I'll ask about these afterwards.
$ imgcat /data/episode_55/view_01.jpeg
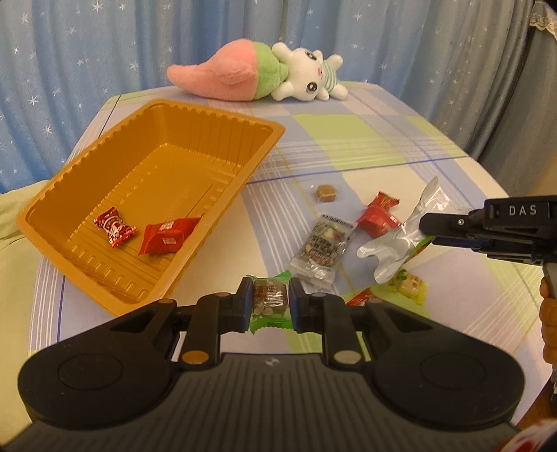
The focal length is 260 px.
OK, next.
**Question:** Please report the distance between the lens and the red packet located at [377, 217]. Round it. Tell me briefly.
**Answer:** Somewhere near 0.27 m.

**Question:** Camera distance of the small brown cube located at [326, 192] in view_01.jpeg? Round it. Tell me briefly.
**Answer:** Close to 0.32 m.

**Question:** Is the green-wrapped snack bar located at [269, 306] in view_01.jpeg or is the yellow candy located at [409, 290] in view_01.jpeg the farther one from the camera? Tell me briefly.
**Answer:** The yellow candy, it's more distant.

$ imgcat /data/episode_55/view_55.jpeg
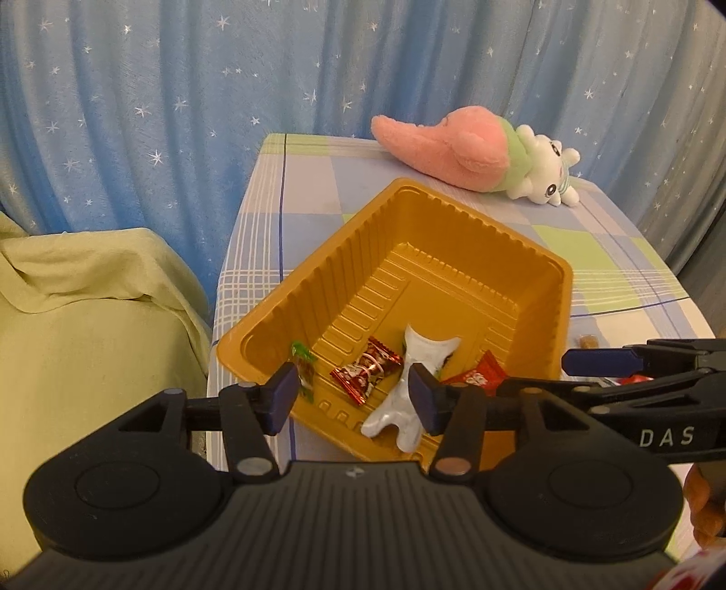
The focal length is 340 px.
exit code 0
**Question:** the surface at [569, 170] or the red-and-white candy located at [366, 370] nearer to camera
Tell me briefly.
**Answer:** The red-and-white candy located at [366, 370] sits closer.

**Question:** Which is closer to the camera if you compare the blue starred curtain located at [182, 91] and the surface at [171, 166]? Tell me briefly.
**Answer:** Looks like the blue starred curtain located at [182, 91].

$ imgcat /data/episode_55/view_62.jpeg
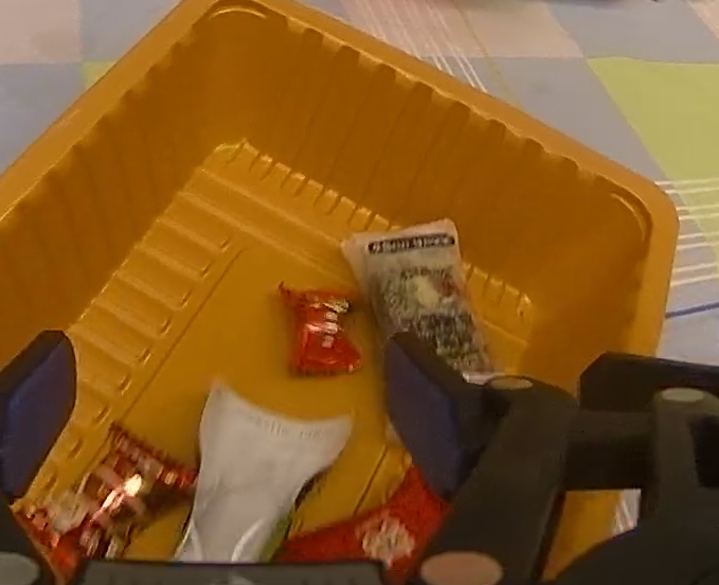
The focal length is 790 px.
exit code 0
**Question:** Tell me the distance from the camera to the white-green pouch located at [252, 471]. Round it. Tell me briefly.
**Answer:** It's 0.24 m away.

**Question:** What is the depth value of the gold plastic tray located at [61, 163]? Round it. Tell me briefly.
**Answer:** About 0.24 m from the camera.

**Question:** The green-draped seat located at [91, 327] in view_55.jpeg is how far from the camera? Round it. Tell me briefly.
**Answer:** Approximately 0.60 m.

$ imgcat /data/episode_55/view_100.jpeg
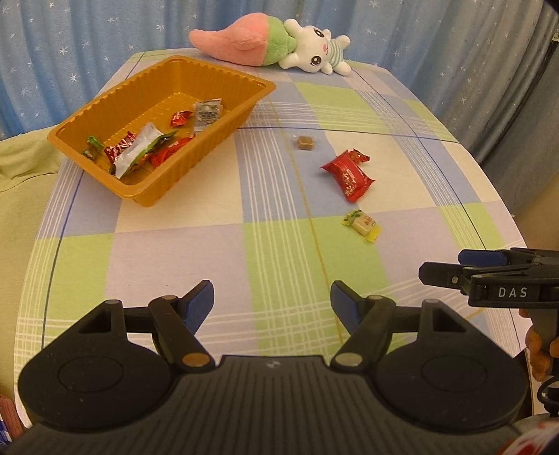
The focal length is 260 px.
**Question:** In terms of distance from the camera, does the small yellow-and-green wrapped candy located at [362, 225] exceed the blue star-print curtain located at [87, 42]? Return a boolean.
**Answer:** false

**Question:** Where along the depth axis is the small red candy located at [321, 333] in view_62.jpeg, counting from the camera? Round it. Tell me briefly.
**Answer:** 0.28 m, roughly.

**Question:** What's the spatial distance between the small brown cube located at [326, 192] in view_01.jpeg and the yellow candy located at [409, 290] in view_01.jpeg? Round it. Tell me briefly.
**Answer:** The distance is about 0.15 m.

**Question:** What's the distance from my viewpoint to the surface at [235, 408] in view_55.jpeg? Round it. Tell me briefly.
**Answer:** The surface at [235, 408] in view_55.jpeg sits about 0.08 m away.

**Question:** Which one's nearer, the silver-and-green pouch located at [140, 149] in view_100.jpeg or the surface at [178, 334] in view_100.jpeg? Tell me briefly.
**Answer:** Pretty sure it's the surface at [178, 334] in view_100.jpeg.

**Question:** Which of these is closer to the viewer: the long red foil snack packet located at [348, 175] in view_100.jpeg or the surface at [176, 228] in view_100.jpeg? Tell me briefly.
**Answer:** The closer one is the surface at [176, 228] in view_100.jpeg.

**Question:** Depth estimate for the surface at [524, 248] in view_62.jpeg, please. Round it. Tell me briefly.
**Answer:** Its depth is about 0.32 m.

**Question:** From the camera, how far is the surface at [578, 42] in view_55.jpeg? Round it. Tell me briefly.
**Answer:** The surface at [578, 42] in view_55.jpeg sits about 0.48 m away.

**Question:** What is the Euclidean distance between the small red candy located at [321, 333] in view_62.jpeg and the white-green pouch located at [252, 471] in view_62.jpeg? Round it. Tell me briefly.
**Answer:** Best guess: 0.06 m.

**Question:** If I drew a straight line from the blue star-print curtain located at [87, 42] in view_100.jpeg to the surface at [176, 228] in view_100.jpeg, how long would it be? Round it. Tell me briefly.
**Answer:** It comes to 0.77 m.

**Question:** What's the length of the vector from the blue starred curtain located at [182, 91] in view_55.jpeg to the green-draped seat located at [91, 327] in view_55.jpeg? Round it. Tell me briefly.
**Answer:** roughly 0.55 m

